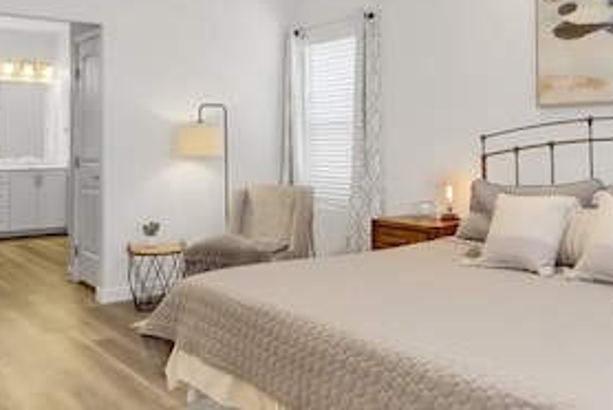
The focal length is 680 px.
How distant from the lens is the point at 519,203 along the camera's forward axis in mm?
3285

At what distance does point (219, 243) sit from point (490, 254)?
222cm

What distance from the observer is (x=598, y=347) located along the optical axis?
1966 mm

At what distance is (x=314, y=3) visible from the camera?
609 cm

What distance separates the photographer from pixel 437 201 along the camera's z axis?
4794 mm

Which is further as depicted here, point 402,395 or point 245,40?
point 245,40

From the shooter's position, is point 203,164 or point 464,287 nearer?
point 464,287

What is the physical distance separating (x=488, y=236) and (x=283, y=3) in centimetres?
369

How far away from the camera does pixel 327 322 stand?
2358mm

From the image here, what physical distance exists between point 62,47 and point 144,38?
4741 millimetres

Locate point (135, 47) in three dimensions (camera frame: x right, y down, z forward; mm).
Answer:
(-1355, -1270, 5492)

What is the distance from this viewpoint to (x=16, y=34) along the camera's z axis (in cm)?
948

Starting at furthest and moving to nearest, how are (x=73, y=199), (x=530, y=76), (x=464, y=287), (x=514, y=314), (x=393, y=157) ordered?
(x=73, y=199) > (x=393, y=157) > (x=530, y=76) > (x=464, y=287) > (x=514, y=314)

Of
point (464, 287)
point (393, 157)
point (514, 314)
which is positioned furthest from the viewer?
point (393, 157)

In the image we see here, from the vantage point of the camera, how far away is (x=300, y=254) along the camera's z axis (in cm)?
509

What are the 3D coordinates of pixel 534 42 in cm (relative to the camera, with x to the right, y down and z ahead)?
(142, -101, 412)

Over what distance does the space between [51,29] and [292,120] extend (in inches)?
201

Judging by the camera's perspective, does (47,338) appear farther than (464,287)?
Yes

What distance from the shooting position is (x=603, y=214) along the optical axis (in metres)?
2.93

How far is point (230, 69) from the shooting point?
5.97 metres

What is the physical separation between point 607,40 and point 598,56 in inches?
3.8

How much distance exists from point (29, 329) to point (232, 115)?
2.37 meters

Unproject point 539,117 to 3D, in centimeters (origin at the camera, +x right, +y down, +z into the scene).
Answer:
(145, -54, 415)
